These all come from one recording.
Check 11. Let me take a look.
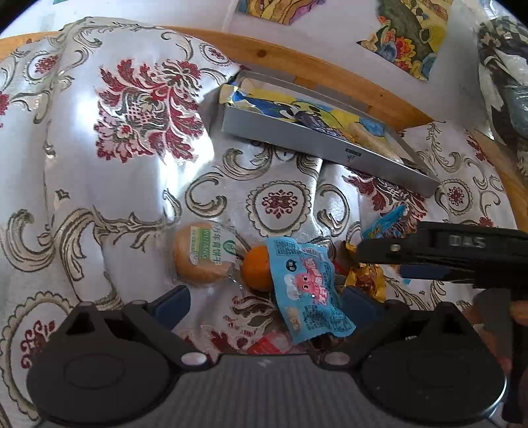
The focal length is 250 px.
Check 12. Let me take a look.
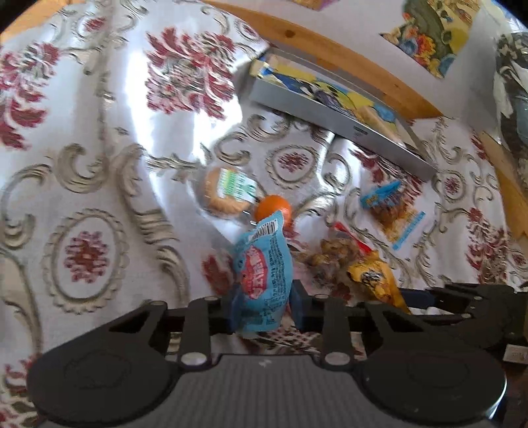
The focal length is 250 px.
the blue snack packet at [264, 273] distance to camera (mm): 144
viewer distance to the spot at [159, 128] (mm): 222
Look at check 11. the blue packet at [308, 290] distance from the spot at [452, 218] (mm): 343
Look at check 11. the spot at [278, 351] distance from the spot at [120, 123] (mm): 256
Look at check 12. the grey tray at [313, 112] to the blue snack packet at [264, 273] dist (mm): 267
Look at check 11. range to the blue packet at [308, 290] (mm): 176
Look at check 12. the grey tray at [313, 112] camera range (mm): 315
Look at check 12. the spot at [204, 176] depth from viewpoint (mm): 231
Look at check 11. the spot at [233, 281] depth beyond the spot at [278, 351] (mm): 33
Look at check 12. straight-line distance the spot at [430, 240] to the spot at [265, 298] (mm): 343
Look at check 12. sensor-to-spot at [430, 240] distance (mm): 343
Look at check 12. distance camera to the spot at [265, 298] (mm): 137
